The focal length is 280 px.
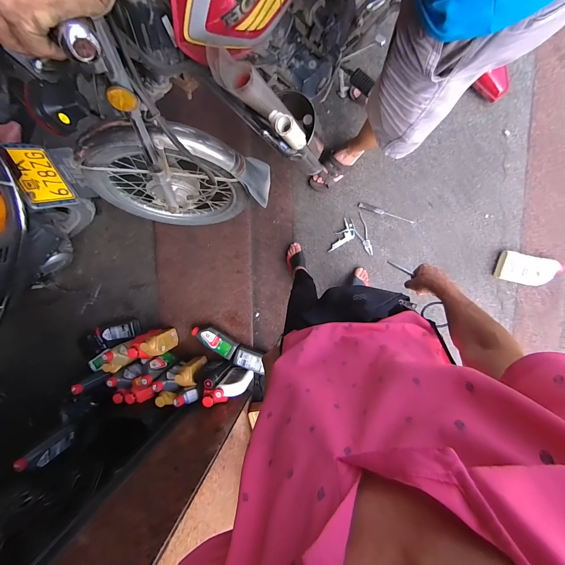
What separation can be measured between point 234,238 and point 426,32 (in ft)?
3.415

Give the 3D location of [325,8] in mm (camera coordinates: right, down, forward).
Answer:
(119, -759, 770)

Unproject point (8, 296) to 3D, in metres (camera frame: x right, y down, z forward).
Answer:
(-1.066, 0.054, 1.082)

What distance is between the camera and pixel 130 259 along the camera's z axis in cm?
151.6

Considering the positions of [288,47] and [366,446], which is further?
[288,47]

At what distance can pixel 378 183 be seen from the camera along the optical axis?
124.9 cm

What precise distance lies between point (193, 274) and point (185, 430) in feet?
2.377

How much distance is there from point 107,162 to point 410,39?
34.80 inches

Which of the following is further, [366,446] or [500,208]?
[500,208]

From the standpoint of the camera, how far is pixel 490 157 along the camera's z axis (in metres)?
1.171

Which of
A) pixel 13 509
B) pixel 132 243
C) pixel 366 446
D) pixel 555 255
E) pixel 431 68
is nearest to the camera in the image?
pixel 366 446

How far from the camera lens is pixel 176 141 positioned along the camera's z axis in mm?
716

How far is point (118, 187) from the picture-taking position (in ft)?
3.546

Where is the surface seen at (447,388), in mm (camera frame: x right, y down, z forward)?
(148, 95, 250)

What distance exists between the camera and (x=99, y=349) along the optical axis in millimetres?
1526

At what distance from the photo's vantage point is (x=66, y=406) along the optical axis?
143.8 cm

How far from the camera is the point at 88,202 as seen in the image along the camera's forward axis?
128.0 cm

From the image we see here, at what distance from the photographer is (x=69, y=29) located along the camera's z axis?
21.9 cm

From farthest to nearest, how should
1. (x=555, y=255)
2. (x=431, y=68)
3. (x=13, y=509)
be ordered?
(x=555, y=255) > (x=13, y=509) > (x=431, y=68)

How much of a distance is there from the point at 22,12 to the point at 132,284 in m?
1.408

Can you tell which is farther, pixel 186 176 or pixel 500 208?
pixel 500 208

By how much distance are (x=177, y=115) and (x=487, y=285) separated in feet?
5.270

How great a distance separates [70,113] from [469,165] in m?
1.375
